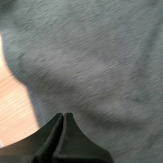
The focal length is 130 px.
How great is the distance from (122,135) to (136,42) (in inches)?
4.00

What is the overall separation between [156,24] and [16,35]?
0.17 meters

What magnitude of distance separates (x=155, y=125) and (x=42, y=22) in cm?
17.7

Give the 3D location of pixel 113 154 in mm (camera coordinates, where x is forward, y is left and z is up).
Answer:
(137, -34, -77)

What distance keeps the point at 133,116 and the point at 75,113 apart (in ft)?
0.20

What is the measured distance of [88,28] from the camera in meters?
0.15

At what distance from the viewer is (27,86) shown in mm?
161

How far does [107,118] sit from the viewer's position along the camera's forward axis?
143 millimetres

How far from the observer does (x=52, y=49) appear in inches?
6.33

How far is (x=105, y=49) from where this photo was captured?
0.15 meters

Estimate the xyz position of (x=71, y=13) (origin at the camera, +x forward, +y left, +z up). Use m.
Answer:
(0.159, 0.012, 0.082)

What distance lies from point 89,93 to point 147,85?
6.4 centimetres

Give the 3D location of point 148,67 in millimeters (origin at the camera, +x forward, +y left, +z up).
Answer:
(142, -72, 16)

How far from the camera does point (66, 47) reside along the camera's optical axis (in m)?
0.16

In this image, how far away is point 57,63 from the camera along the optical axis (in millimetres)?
158

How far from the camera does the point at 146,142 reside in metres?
0.13

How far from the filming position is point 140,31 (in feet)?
0.48

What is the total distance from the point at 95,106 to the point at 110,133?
0.03 m

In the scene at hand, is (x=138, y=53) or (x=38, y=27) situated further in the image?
(x=38, y=27)

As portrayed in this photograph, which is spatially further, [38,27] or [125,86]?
[38,27]

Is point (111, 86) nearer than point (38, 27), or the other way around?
point (111, 86)
